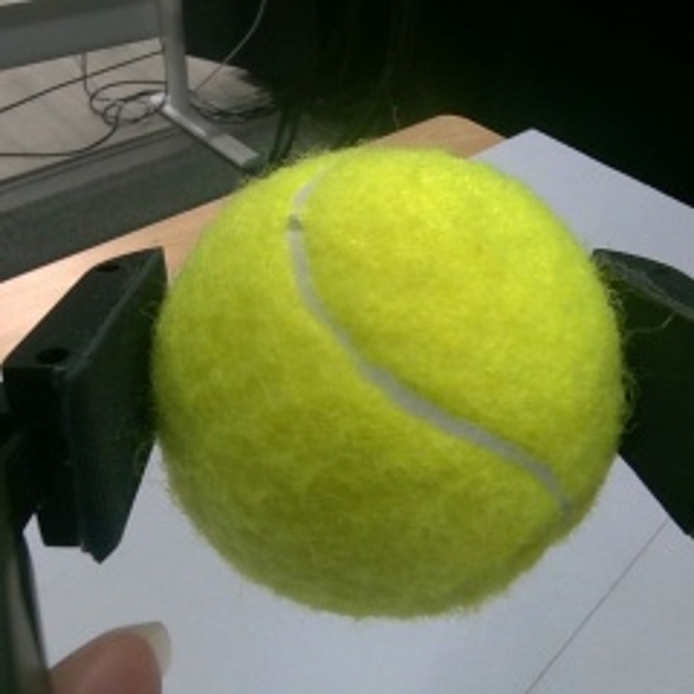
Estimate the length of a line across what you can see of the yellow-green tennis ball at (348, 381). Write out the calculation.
True span ≈ 6.6 cm
Edge pixels: (154, 381), (620, 381)
Span in the image = 620 - 154 = 466 px
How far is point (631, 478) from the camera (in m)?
0.333
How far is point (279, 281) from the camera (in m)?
0.077
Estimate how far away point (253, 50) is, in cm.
194.6
